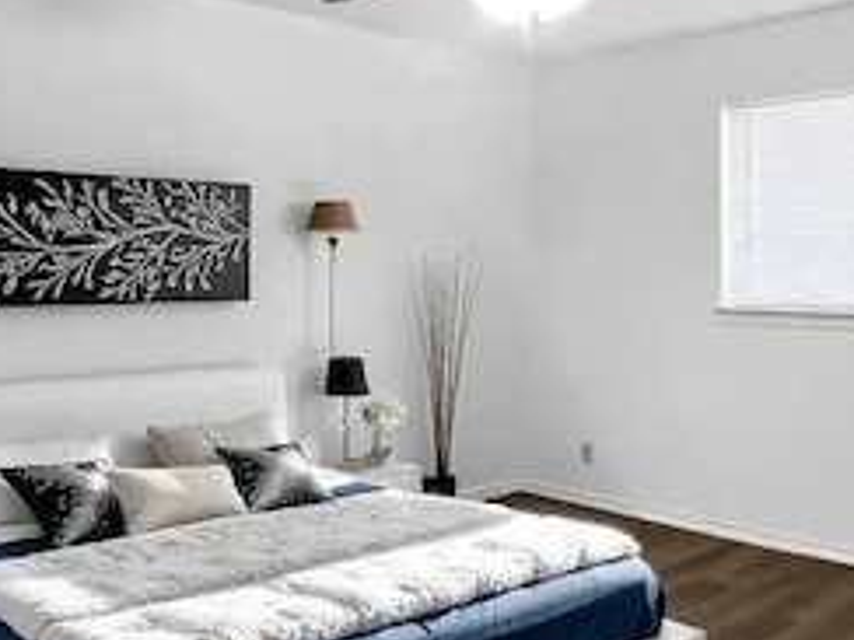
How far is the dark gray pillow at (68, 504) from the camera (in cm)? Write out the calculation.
Edge pixels: (0, 472), (108, 472)
Actual size ≈ 36.7 cm
Size in the image = 108 - 0 = 108 px
Focal length ≈ 1100 px
Distance = focal length * actual size / size in the image = 1100 * 36.7 / 108 = 373.8 cm
